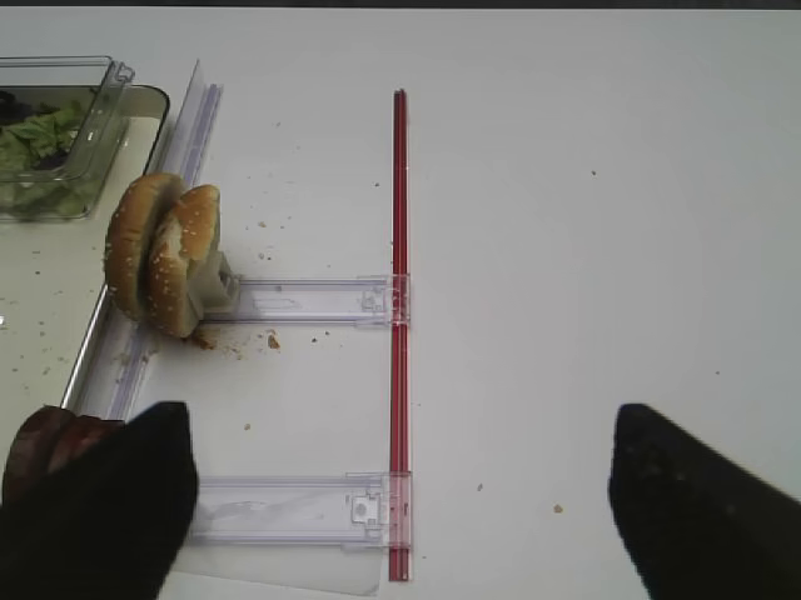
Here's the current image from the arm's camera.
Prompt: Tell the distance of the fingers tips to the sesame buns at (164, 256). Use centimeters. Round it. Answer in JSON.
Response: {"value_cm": 25}

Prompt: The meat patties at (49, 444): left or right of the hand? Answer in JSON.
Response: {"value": "left"}

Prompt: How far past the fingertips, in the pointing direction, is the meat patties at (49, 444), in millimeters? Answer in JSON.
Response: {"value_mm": 130}

